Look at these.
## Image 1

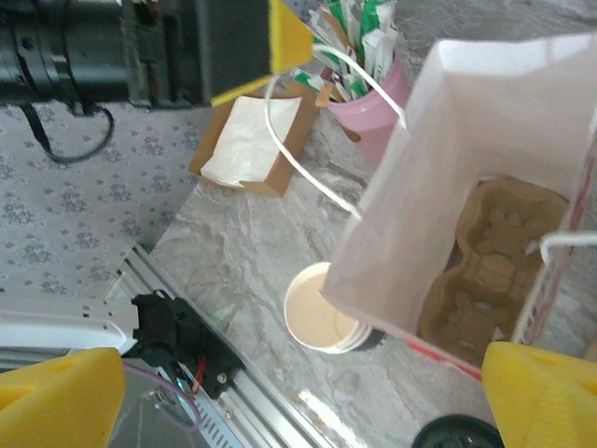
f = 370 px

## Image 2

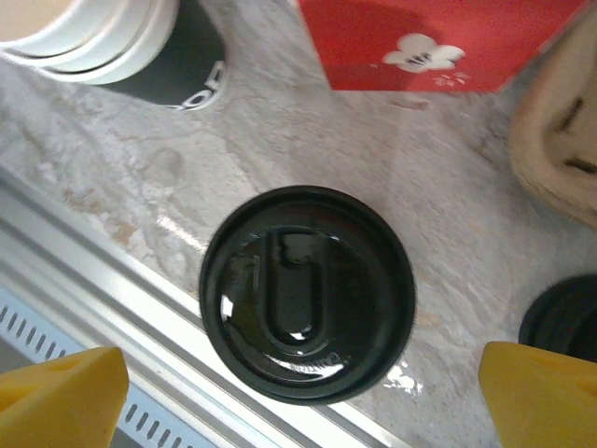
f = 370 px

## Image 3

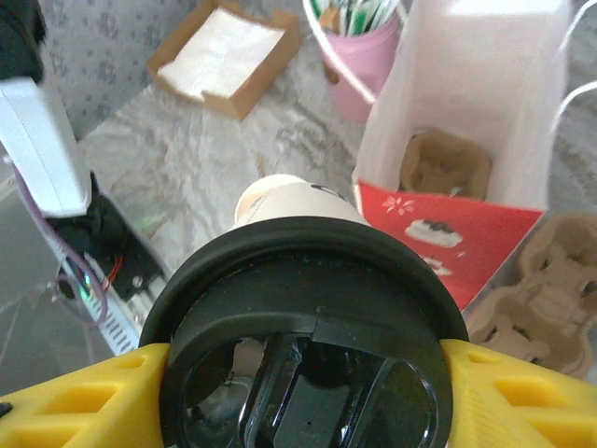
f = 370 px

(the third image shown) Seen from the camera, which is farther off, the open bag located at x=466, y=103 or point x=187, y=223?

Point x=187, y=223

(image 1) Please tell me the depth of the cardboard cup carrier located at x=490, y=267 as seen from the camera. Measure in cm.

39.0 cm

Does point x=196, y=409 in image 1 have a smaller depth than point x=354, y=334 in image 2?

No

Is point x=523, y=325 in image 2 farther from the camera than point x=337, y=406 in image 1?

No

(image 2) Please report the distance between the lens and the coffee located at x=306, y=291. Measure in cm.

13.3 cm

